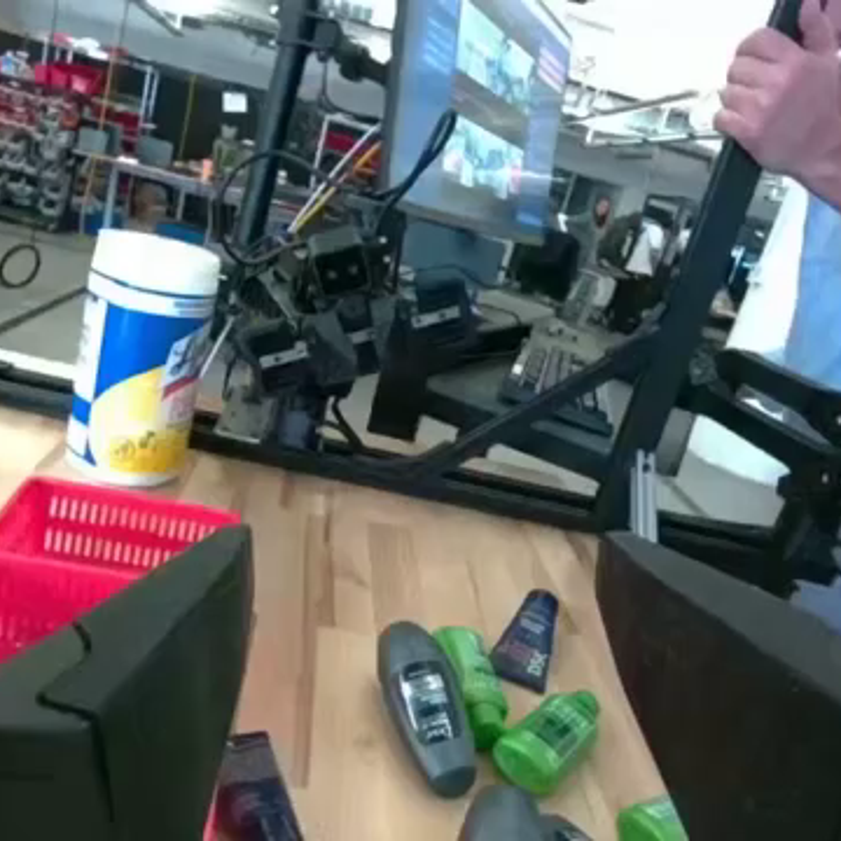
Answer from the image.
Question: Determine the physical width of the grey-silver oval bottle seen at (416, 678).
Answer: about 4.0 cm

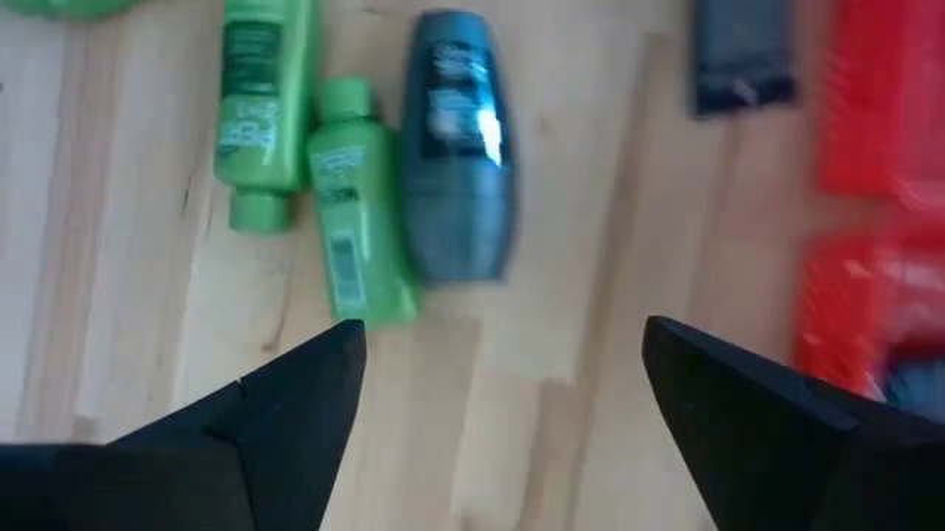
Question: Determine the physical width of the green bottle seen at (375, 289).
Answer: about 3.1 cm

